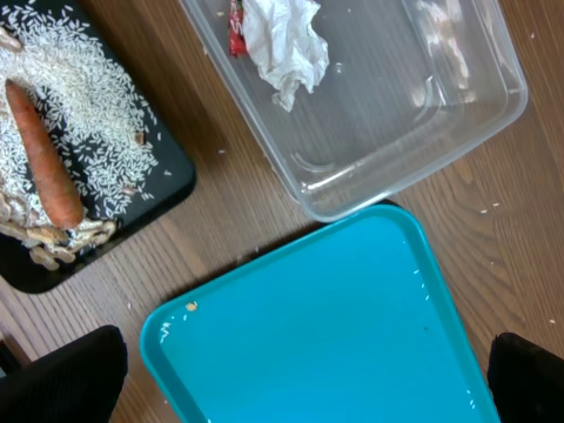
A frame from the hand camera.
Measured left/right from the fingertips, the black tray located at <32, 280> sits 24.8 cm to the left.
The horizontal offset in the image from the tool tip to the carrot located at <55, 188> is 20.9 cm to the left.
With the gripper as reference, the teal tray located at <320, 338> sits to the right.
The teal tray located at <320, 338> lies ahead of the gripper tips, along the gripper axis, by 23.0 cm.
The camera sees the carrot located at <55, 188> at a depth of 31.1 cm.
